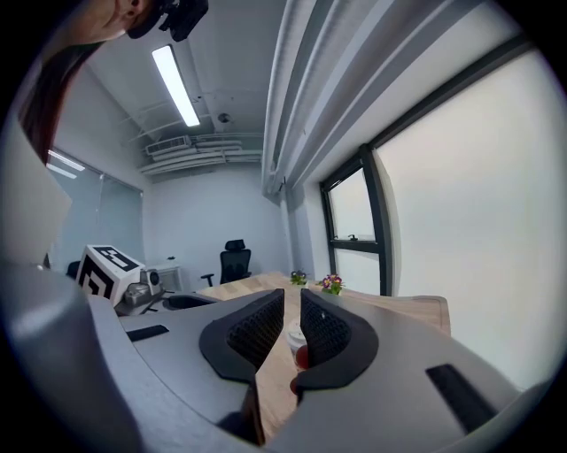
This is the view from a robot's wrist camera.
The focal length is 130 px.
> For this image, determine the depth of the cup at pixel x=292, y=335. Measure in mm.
203 mm
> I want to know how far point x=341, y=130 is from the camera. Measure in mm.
878 mm
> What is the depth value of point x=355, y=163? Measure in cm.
115.5 cm
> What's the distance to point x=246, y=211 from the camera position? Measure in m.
2.713 m
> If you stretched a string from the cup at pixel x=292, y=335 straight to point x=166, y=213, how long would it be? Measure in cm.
339.6 cm
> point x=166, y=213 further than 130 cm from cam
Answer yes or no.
yes
